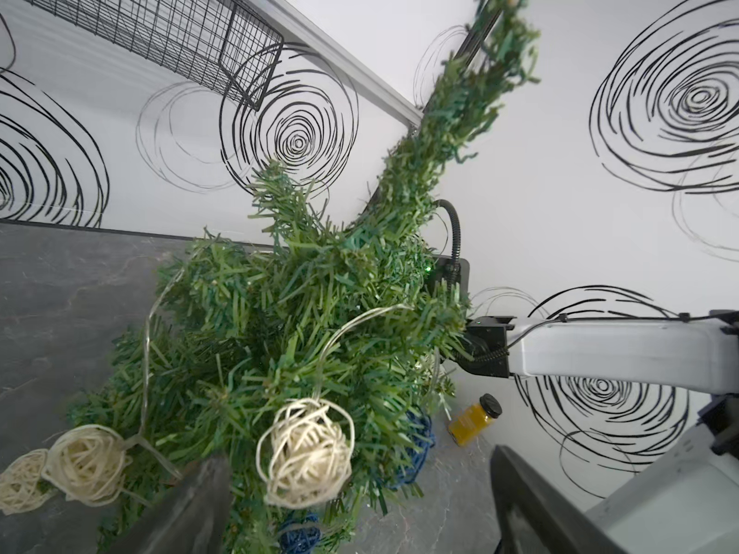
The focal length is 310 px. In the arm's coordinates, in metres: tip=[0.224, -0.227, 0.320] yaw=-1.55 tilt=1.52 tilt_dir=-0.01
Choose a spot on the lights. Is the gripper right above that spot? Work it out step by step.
Lights: at (306, 456)
Where the gripper would land: (331, 484)
Offset right in the picture ≈ -0.009 m
Offset up in the picture ≈ 0.006 m
Picture right, in the arm's axes = (cos(yaw), sin(yaw)) = (cos(-1.55), sin(-1.55)) = (0.021, -1.000)
Picture up, in the arm's axes = (-sin(yaw), cos(yaw)) = (1.000, 0.021)
Move = offset right * picture right + offset up * picture up = -0.009 * (0.021, -1.000) + 0.006 * (1.000, 0.021) = (0.006, 0.009) m
New position = tip + move = (0.224, -0.227) + (0.006, 0.009) = (0.230, -0.218) m
Distance to move = sqrt(0.006^2 + 0.009^2) = 0.011 m
Lined up (within 0.02 m)? 0.011 < 0.02, so yes
